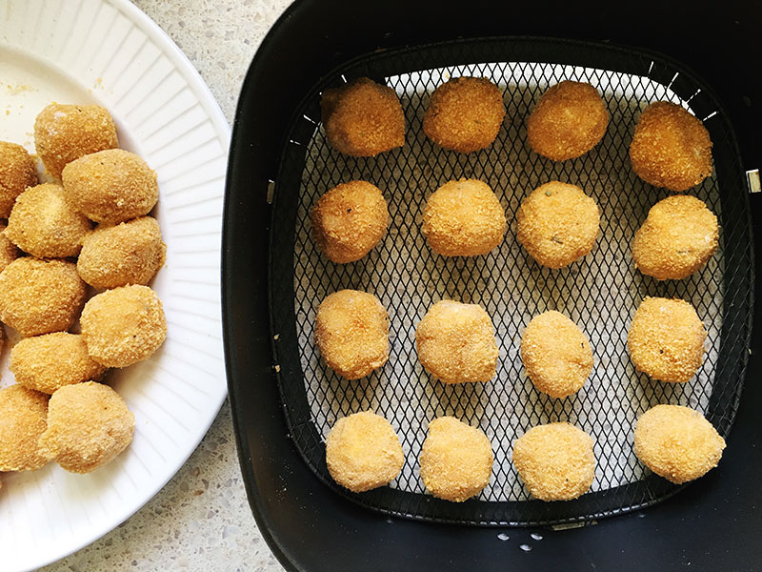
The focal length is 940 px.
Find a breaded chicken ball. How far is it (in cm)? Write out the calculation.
Position in the image: (87, 426)
Edges: (48, 458), (120, 397)
Apparent size = sqrt((120 - 48)**2 + (458 - 397)**2) = 94 px
Real size ~ 3.7 cm
Depth = focal length * real size / apparent size = 940 * 3.7 / 94 = 37.0 cm
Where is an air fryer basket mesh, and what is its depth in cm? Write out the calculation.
Position in the image: (506, 278)
Edges: (281, 377), (742, 172)
Apparent size = sqrt((742 - 281)**2 + (377 - 172)**2) = 505 px
Real size ~ 21.1 cm
Depth = focal length * real size / apparent size = 940 * 21.1 / 505 = 39.3 cm
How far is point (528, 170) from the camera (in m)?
0.393
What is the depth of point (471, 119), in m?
0.371
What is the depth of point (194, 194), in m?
0.376
